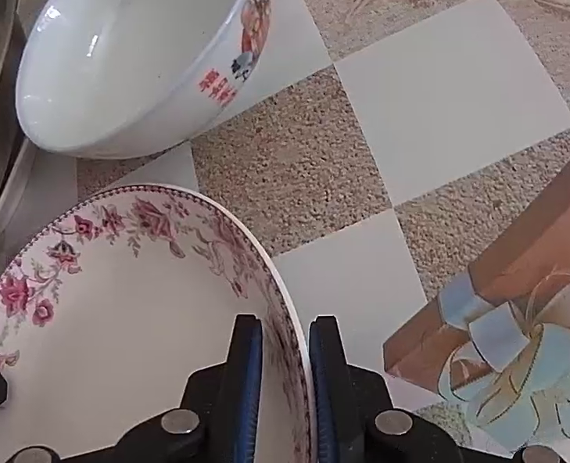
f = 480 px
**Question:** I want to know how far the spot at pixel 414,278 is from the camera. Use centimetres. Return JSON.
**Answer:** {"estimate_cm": 14.0}

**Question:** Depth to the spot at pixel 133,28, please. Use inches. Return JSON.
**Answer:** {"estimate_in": 7.5}

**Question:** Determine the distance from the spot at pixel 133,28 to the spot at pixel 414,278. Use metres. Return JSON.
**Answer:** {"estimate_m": 0.157}

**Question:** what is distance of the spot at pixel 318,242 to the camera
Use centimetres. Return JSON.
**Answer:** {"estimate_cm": 15.6}

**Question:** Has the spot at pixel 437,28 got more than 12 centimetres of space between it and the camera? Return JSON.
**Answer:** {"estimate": true}

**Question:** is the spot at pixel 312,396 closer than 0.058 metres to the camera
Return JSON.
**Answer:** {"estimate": false}

